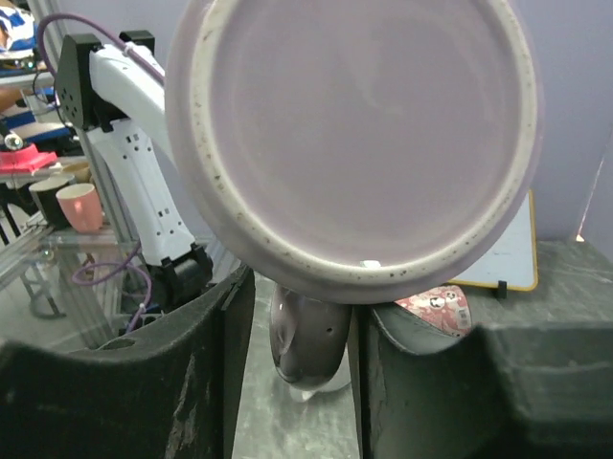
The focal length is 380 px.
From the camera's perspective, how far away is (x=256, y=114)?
0.263ft

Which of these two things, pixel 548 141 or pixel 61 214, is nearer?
pixel 548 141

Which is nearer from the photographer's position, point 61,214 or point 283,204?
point 283,204

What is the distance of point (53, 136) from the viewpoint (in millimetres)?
1321

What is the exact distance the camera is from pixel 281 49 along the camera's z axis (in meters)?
0.078

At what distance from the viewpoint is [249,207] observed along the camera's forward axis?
0.268 ft

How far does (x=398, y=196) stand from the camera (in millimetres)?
88

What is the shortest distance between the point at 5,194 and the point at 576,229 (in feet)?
5.934

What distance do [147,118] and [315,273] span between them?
14.54 inches

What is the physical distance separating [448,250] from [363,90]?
4.2cm

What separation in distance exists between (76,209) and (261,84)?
95.9 centimetres

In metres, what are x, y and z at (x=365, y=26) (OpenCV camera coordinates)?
(0.011, -0.043, 0.079)

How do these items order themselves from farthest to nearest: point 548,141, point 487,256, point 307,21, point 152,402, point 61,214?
point 61,214
point 548,141
point 487,256
point 307,21
point 152,402

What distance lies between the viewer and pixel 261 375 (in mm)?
538

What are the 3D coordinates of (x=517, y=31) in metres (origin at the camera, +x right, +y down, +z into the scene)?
(0.044, -0.042, 0.080)

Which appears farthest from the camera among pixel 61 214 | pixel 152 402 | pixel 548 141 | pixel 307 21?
pixel 61 214

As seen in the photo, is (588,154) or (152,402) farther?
(588,154)

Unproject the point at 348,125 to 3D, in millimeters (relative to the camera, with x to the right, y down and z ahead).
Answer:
(8, -22, 83)

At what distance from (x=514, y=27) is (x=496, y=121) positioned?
20 millimetres

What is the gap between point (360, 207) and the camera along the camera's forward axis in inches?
3.40

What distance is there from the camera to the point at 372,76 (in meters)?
0.081

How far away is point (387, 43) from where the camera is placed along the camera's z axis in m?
0.080
